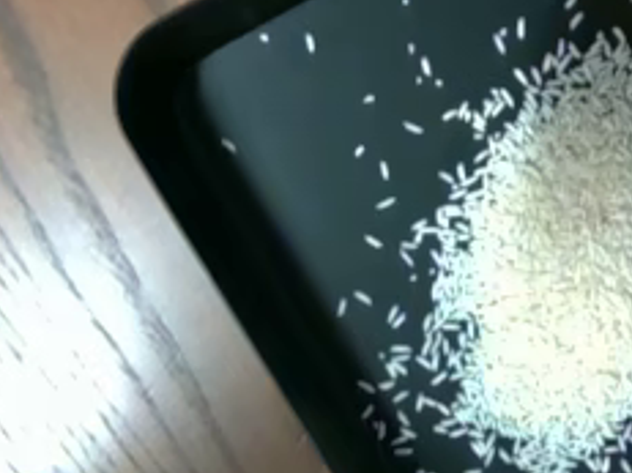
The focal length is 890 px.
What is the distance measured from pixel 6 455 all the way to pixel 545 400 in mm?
189

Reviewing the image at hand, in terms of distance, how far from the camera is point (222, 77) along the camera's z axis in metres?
0.302

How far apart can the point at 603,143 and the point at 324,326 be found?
0.380 feet

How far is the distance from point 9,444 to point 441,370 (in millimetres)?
152

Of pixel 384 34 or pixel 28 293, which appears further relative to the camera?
pixel 28 293

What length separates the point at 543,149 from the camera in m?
0.299

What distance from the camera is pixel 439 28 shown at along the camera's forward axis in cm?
29.6

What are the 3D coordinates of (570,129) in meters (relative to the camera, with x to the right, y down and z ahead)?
(0.088, -0.037, 0.297)

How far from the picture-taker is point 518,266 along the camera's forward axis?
305 mm

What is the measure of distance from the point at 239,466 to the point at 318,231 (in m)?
0.089

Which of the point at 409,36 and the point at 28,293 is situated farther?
the point at 28,293

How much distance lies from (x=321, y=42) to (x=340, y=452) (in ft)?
0.461

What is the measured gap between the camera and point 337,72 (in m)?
0.300

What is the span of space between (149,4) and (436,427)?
0.175 m

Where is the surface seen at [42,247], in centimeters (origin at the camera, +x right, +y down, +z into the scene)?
(-9.1, 0.4, 31.7)

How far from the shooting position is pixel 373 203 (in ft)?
1.001

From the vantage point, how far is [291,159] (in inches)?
12.00

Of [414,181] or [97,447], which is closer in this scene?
[414,181]

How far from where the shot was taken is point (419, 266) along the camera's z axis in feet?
1.007

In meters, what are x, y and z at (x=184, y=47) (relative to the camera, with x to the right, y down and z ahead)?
(-0.041, -0.060, 0.292)

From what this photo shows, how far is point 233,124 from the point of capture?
0.304 meters
